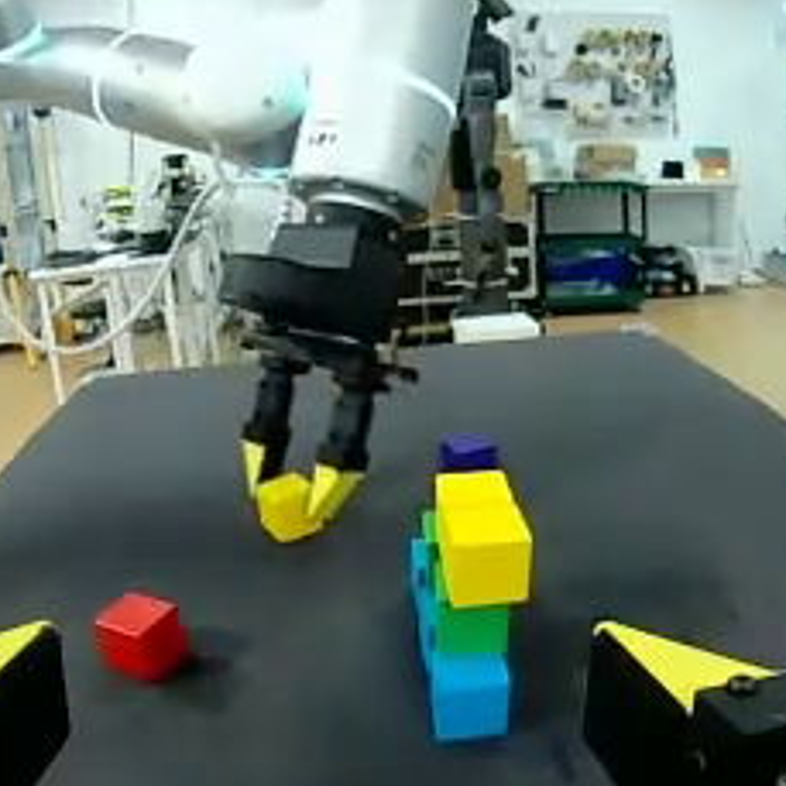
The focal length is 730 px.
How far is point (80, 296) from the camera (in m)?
3.181
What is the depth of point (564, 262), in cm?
406.4
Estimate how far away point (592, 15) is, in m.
4.142
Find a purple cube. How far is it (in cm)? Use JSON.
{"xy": [471, 454], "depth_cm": 48.8}
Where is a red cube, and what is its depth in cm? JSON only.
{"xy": [142, 636], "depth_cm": 31.6}
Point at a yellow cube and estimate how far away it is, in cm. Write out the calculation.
Location: (485, 544)
Opposite edges: (437, 554), (530, 554)
Size in pixels = 530 - 437 = 93 px
Physical size ≈ 3.5 cm
Depth = focal length * physical size / size in pixels = 730 * 3.5 / 93 = 27.5 cm
